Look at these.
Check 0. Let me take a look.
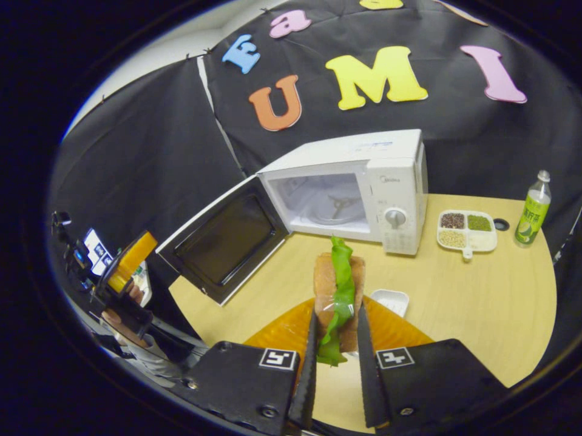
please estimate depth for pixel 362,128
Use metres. 0.625 m
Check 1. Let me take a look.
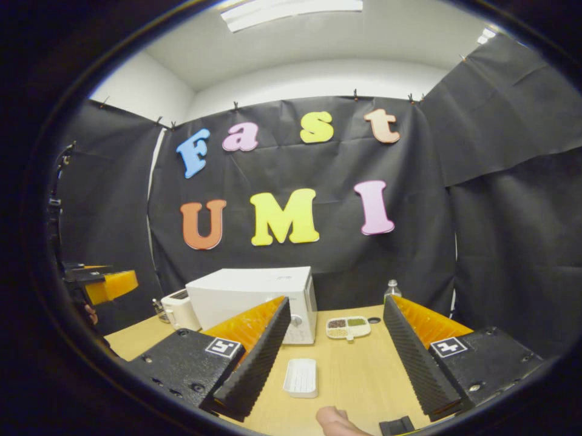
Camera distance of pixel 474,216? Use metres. 0.540 m
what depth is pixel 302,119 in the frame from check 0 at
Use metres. 0.733 m
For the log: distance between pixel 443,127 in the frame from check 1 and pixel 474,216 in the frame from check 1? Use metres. 0.563 m
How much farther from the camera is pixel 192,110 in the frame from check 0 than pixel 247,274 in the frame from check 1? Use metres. 0.200 m
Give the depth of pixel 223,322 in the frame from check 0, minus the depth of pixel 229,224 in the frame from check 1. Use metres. -0.571 m
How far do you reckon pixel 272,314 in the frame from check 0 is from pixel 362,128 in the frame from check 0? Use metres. 0.744 m
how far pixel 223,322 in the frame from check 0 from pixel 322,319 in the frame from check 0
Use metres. 0.450 m
